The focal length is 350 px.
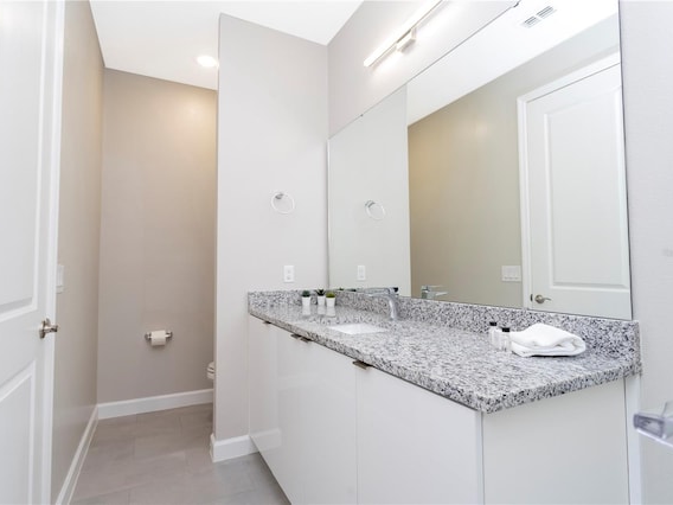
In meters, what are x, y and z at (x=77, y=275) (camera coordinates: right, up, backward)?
(-1.46, -0.13, -1.93)

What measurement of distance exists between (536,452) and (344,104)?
219 cm

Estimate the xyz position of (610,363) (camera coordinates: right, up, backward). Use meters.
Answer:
(0.75, -0.30, -0.98)

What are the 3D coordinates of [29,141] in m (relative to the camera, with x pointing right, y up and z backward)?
(-1.04, 0.37, -1.14)

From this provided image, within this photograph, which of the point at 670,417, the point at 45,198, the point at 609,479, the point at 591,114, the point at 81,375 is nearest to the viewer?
the point at 670,417

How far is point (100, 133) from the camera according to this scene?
262 centimetres

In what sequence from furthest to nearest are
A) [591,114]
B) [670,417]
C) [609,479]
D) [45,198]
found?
[45,198], [591,114], [609,479], [670,417]

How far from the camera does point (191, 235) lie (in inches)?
120

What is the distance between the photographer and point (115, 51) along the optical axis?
2554mm

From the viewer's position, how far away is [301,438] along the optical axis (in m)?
1.47

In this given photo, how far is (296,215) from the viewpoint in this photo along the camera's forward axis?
2412 mm

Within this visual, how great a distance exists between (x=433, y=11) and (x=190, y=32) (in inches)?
65.0

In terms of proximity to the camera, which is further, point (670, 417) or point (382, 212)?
point (382, 212)

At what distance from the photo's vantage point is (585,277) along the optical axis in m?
1.14

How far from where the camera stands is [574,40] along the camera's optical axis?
3.83 feet

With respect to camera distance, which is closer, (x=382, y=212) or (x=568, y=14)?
(x=568, y=14)

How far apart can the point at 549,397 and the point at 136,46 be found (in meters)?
3.15

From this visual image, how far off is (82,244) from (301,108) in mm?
1661

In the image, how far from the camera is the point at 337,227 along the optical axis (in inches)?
95.9

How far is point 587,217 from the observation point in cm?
114

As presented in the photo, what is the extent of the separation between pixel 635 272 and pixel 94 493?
2525mm

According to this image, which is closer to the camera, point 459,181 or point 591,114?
point 591,114

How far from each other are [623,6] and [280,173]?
181cm
